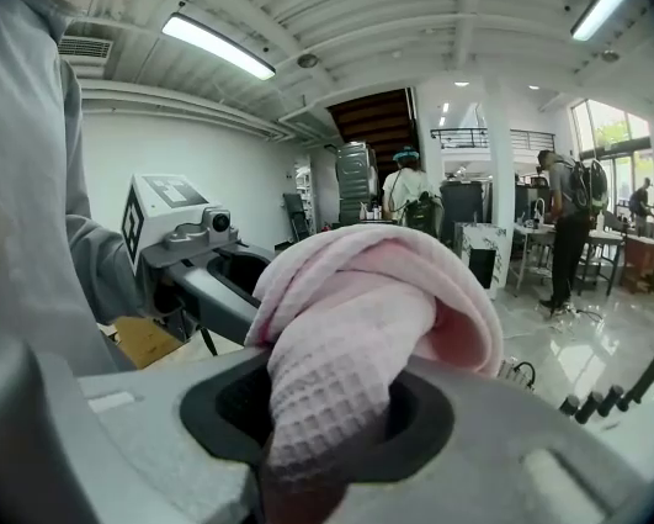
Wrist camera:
the point at x=421, y=189 vs the point at x=345, y=125 farther:
the point at x=345, y=125
the point at x=373, y=143 vs the point at x=395, y=99 farther:
the point at x=373, y=143
the point at x=286, y=144 vs the point at x=352, y=151 farther:
the point at x=286, y=144
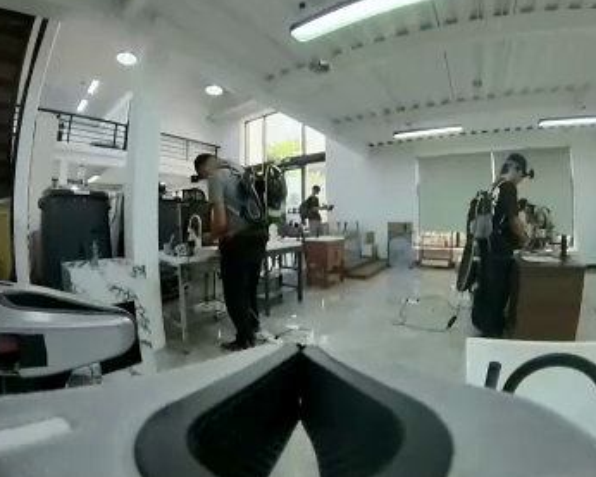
the point at x=131, y=174 vs the point at x=441, y=314 farther:
the point at x=441, y=314
the point at x=250, y=45 vs the point at x=69, y=214 farther:
the point at x=250, y=45
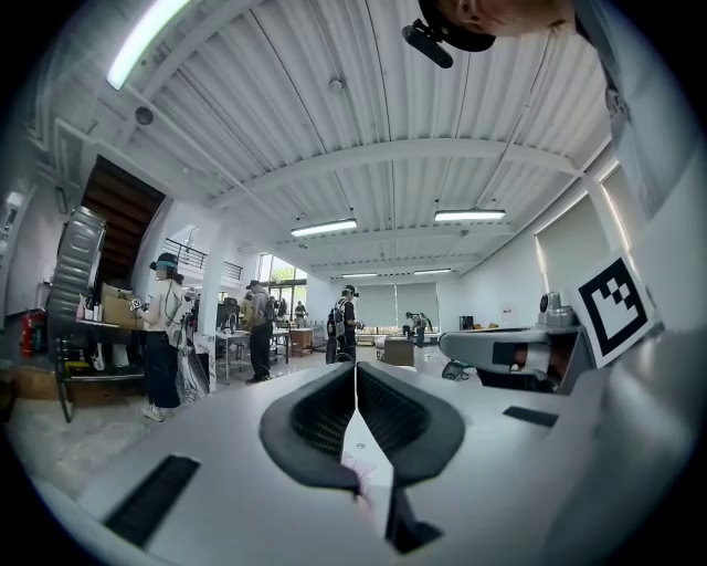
the point at x=347, y=299 vs the point at x=304, y=241 farther:
the point at x=304, y=241
the point at x=488, y=213 vs the point at x=351, y=147 farther:
the point at x=488, y=213
